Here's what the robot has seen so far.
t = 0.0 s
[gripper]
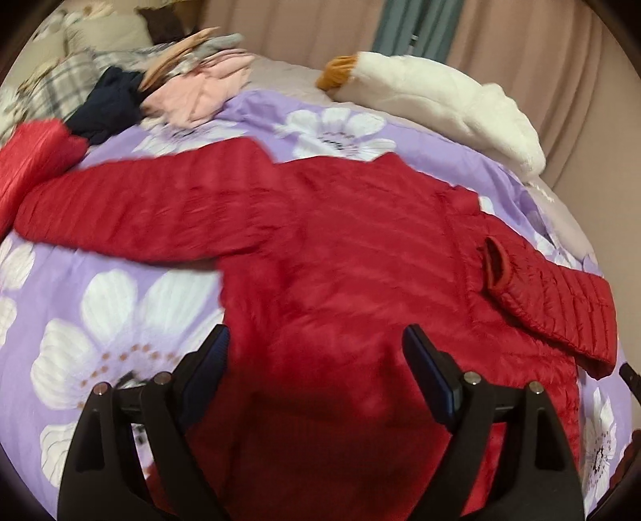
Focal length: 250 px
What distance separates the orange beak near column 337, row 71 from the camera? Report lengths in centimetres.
44.9 centimeters
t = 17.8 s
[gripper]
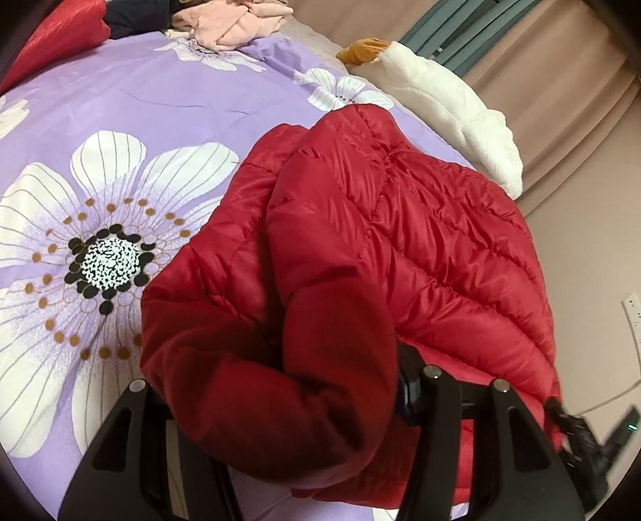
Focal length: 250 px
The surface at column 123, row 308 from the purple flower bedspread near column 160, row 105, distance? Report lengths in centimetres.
21.1 centimeters
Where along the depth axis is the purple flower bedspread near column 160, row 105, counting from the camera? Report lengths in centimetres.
16.6 centimeters
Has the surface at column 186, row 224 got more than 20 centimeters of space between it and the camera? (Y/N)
N
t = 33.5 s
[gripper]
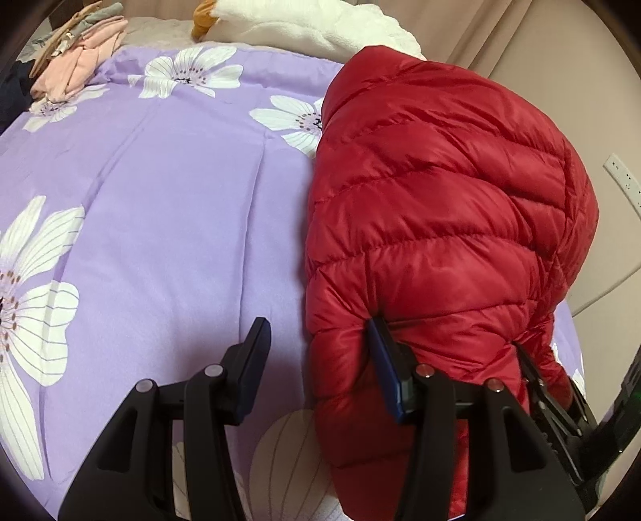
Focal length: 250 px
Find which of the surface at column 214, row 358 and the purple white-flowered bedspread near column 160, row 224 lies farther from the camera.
the purple white-flowered bedspread near column 160, row 224
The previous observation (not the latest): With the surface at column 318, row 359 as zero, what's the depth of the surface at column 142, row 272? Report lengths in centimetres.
2.7 centimeters
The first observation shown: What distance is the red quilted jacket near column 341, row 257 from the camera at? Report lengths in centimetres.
19.0 centimeters
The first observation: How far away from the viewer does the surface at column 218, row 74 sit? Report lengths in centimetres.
40.5 centimeters
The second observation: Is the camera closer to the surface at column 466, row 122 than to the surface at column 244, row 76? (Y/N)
N
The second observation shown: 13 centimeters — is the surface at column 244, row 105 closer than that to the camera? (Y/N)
N
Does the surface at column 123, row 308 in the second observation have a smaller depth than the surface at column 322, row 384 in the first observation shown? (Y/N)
Y
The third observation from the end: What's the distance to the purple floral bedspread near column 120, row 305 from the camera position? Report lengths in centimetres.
14.7 centimeters
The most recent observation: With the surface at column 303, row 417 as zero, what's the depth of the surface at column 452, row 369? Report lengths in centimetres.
-3.0 centimeters
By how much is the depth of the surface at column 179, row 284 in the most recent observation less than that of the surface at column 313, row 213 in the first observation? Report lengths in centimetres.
8.3 centimeters
